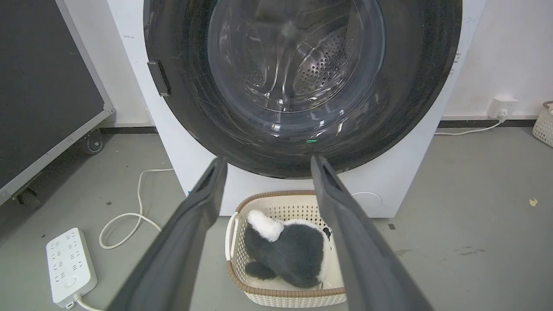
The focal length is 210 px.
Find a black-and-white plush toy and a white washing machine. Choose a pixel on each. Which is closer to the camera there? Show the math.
Black-and-white plush toy: at (287, 244), depth: about 47.3 cm
White washing machine: at (292, 79), depth: about 42.5 cm
Comparison: 42.5 < 47.3
Closer to the camera: white washing machine
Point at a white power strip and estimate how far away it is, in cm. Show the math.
Position in the image: (74, 280)
Edges: (49, 275), (91, 262)
Apparent span = sqrt((91 - 49)^2 + (275 - 262)^2) = 44 px
Real span: about 11.6 cm
Depth = focal length * real span / apparent span = 210 * 11.6 / 44 = 55.4 cm
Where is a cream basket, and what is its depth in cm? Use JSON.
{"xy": [285, 205], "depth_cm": 56.6}
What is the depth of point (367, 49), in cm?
36.9
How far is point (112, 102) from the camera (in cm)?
104.9
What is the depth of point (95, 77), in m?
0.95
